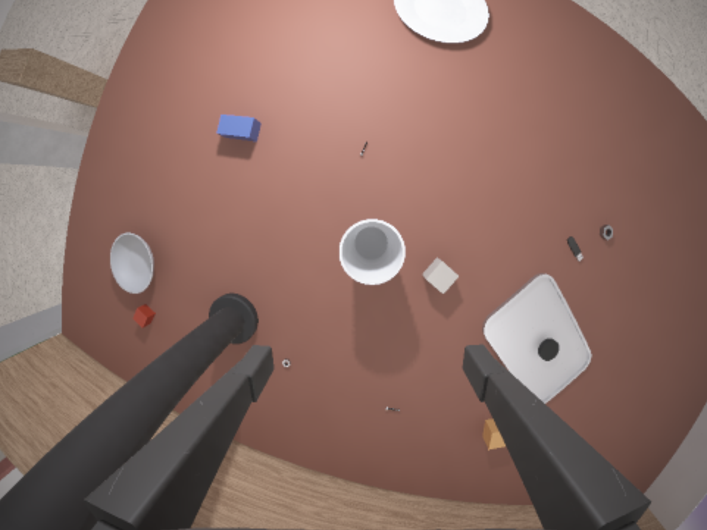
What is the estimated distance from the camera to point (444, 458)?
0.582 metres

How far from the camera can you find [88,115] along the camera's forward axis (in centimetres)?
136.3

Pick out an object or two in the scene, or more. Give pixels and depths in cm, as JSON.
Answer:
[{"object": "tray", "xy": [529, 328], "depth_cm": 51.9}, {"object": "plug", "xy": [575, 248], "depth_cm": 48.5}, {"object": "block", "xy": [238, 128], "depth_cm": 44.8}, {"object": "plate", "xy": [441, 6], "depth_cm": 42.3}, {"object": "cube", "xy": [440, 275], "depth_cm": 47.5}, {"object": "bowl", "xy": [131, 263], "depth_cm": 53.1}]

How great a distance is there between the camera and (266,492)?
0.503 meters

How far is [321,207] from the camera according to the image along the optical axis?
502 millimetres

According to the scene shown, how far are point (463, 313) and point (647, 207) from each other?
1.564ft

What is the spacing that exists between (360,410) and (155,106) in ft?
2.296

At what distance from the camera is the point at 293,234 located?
511 millimetres

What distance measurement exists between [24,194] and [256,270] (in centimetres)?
257.6

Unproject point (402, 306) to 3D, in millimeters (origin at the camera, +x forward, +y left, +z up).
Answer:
(524, -80, -68)

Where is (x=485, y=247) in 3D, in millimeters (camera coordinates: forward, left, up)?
(501, -219, 28)

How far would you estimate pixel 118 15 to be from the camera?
4.045 ft

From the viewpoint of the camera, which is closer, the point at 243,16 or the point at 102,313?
the point at 243,16

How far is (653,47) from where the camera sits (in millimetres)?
1104

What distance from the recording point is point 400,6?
0.417 metres

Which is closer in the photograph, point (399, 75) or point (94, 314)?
point (399, 75)

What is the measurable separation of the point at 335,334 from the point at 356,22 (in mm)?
541
